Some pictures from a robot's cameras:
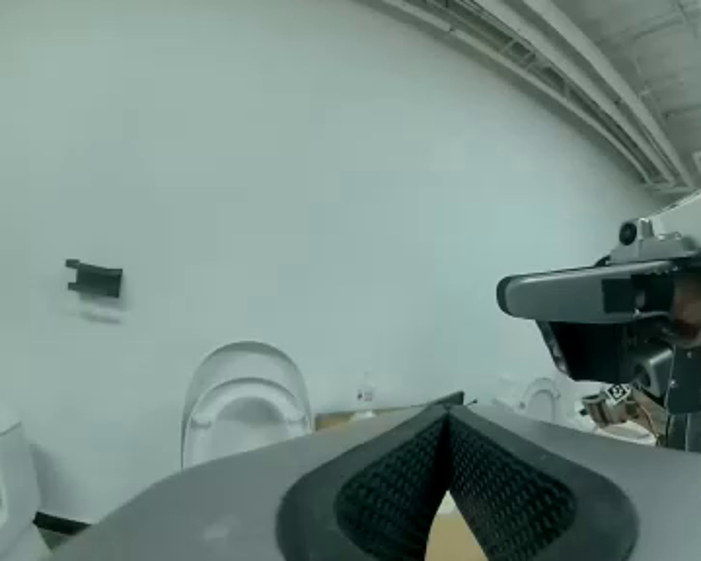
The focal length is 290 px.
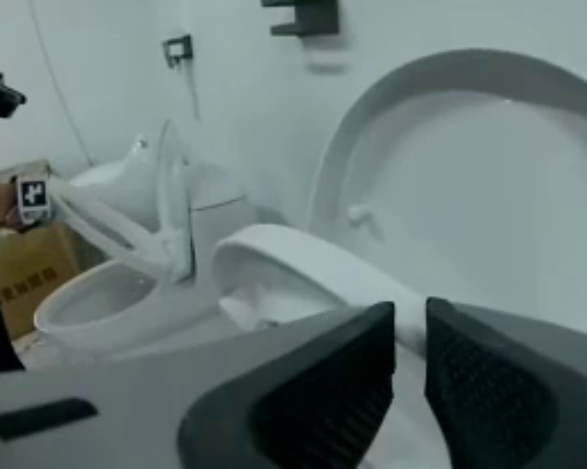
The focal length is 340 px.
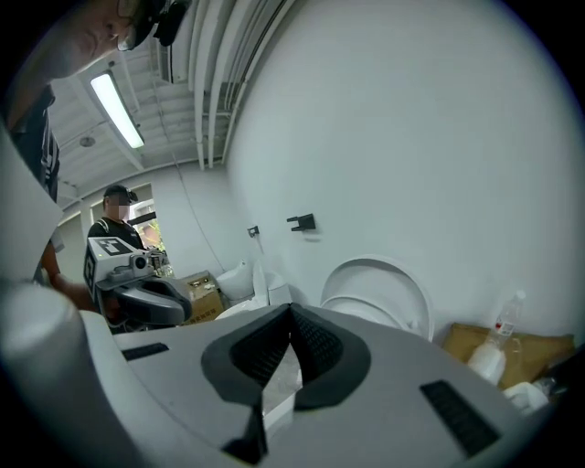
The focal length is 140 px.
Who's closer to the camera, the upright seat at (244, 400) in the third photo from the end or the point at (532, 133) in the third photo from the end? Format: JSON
{"answer": "upright seat at (244, 400) in the third photo from the end"}

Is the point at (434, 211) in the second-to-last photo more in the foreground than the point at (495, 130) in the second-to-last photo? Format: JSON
{"answer": false}

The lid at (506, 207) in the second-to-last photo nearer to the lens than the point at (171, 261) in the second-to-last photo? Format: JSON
{"answer": true}

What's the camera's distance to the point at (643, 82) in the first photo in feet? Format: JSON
{"answer_ft": 3.7}

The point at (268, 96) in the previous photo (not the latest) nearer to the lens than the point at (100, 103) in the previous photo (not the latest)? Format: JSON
{"answer": true}

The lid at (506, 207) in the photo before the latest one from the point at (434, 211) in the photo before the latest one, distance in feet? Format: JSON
{"answer_ft": 0.2}

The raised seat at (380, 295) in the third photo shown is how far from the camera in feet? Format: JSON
{"answer_ft": 1.1}

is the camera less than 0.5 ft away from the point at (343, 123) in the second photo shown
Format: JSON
{"answer": false}

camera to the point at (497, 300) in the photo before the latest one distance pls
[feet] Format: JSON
{"answer_ft": 0.9}

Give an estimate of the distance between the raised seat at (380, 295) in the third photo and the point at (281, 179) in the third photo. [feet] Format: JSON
{"answer_ft": 3.1}

